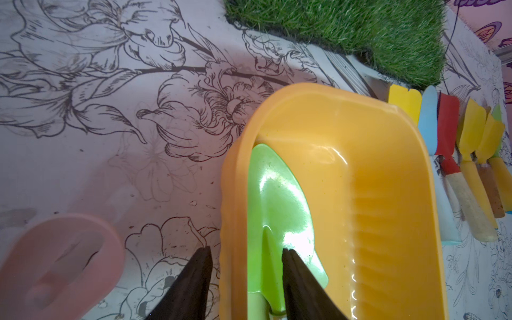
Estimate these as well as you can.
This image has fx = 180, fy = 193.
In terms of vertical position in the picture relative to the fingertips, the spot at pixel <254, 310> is further down.
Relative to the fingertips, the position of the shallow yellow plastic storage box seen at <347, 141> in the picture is higher.
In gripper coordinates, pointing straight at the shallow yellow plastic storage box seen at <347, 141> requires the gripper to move up.
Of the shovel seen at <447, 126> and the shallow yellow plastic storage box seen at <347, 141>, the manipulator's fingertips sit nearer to the shallow yellow plastic storage box.
